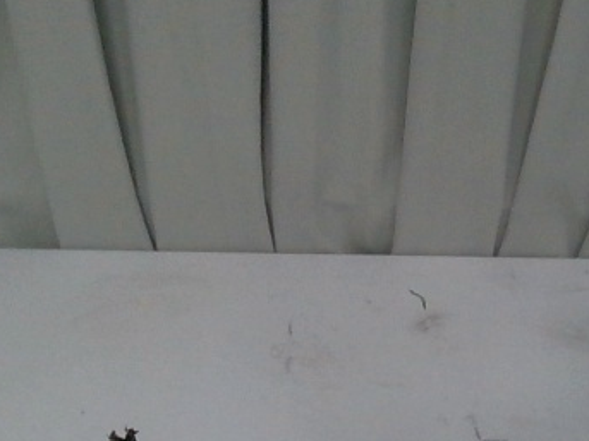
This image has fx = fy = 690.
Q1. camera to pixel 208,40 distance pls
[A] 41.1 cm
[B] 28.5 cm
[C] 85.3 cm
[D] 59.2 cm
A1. D

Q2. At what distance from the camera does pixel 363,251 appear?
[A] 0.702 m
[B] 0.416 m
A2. A

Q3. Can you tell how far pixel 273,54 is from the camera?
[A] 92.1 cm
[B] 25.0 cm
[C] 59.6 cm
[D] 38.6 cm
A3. C

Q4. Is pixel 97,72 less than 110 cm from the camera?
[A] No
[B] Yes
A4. B

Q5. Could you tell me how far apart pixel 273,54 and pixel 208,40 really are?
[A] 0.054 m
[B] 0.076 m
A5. A

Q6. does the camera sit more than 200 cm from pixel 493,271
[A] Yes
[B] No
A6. B

